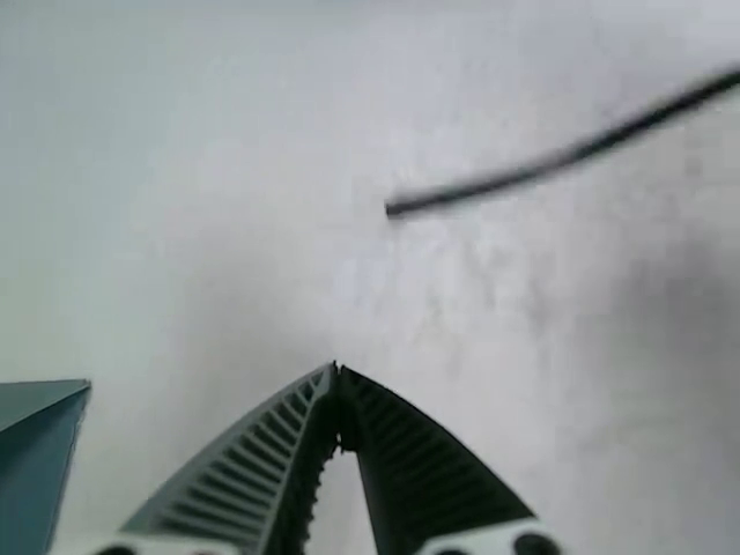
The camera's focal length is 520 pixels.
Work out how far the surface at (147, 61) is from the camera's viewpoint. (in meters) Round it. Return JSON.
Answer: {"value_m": 0.32}
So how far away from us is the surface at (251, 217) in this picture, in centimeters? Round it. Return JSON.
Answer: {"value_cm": 24}
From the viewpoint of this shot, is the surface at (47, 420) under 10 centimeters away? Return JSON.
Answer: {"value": false}
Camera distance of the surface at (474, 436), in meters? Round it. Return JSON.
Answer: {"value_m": 0.18}
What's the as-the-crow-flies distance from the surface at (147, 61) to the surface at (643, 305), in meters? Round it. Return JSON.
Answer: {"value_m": 0.30}
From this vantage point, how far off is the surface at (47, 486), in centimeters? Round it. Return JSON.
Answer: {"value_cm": 21}
